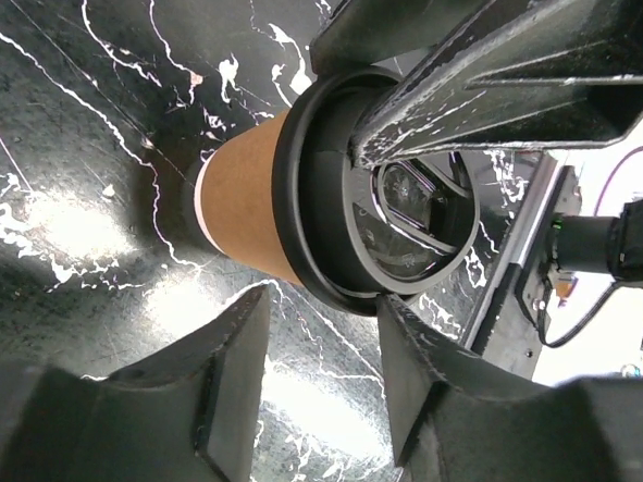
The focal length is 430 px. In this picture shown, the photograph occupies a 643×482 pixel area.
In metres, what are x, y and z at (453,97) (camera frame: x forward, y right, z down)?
(0.107, 0.033, -0.036)

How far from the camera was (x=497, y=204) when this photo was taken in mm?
407

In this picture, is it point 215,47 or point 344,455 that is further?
point 344,455

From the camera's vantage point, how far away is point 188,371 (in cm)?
7.5

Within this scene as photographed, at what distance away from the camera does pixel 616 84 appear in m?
0.10

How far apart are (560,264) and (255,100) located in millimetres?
403

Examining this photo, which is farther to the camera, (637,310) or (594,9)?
(637,310)

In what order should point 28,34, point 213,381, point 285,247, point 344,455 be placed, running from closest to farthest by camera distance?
point 213,381 < point 285,247 < point 28,34 < point 344,455

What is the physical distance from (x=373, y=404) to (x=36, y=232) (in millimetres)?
231

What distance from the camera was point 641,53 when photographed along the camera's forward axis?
0.10 m

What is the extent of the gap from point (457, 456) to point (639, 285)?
1.493 feet

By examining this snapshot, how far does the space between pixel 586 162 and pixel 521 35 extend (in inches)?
21.85

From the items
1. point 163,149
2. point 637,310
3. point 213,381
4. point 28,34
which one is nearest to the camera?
point 213,381

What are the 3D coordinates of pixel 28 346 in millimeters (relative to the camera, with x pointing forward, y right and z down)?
(160, -111, 40)

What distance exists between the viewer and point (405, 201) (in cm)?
16.2

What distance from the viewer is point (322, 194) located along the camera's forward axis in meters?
0.13

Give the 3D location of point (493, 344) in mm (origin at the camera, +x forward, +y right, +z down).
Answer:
(404, 166, 100)

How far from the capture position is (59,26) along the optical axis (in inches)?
6.41

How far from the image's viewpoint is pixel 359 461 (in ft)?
0.95

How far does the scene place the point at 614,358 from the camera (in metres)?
0.72

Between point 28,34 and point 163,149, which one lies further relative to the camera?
point 163,149

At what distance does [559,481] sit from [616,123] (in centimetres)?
11.6

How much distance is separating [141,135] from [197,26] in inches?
2.34
